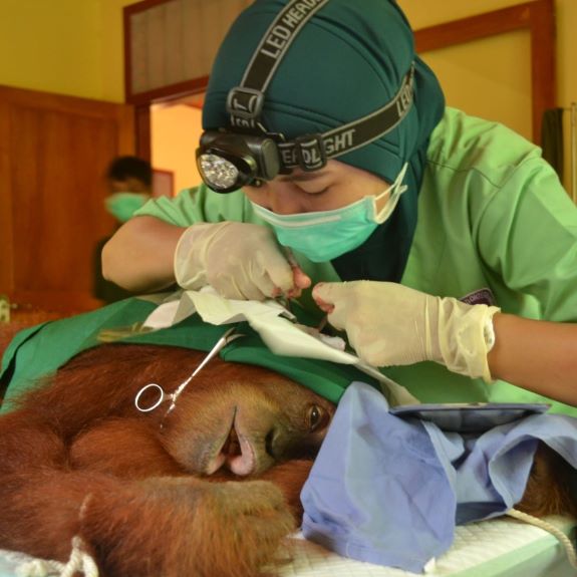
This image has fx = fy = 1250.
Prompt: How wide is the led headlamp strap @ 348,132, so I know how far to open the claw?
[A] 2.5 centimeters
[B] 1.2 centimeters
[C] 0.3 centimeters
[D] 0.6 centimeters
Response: A

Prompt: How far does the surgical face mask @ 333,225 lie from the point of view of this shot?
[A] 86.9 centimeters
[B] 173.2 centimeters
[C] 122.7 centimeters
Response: C

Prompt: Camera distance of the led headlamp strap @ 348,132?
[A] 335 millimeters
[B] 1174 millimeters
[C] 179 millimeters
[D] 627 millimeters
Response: B

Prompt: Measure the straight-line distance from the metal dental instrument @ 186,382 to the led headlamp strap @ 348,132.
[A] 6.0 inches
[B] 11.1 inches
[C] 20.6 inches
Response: B

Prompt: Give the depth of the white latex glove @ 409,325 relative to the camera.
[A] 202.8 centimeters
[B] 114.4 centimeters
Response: B

